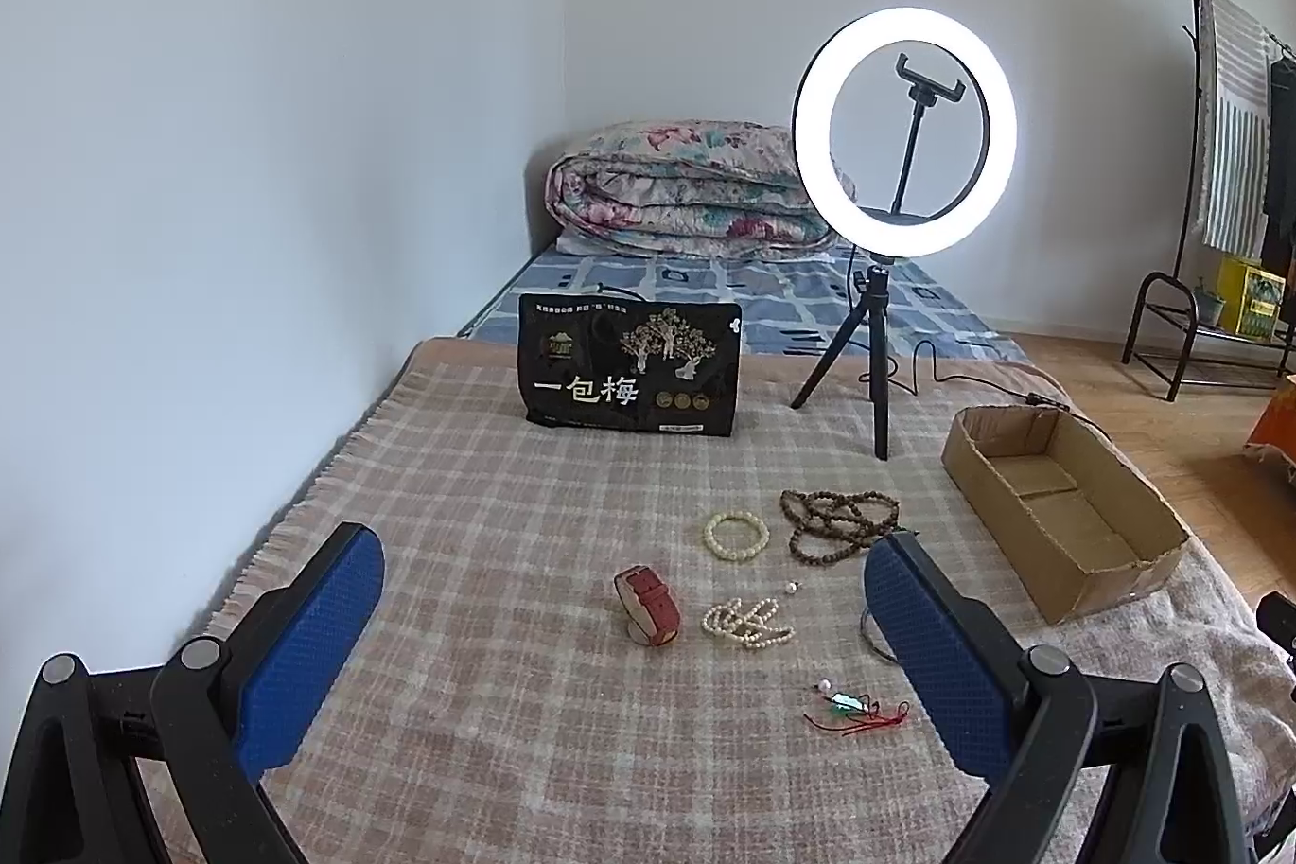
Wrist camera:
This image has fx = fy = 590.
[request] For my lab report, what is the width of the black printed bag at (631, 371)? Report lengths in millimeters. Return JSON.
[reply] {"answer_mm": 145}
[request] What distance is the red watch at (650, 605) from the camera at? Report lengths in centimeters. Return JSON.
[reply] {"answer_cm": 35.6}
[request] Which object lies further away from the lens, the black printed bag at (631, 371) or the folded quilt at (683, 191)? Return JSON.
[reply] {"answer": "folded quilt"}
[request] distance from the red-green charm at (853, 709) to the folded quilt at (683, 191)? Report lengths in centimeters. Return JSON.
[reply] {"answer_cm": 120.9}
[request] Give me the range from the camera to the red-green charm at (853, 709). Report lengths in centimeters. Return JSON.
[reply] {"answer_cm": 31.2}
